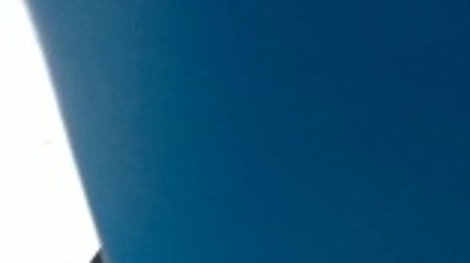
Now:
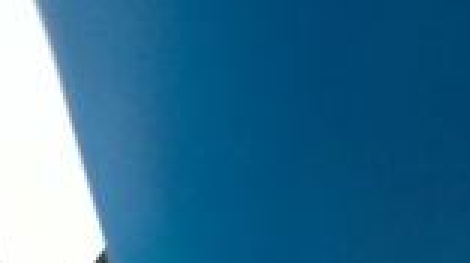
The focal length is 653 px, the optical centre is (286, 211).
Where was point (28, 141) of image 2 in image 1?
out of view
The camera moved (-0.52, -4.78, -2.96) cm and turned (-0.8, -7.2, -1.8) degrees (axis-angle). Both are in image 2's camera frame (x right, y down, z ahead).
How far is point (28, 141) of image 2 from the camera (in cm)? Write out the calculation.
In image 1: out of view, so can't triangulate
Depth: about 36.1 cm
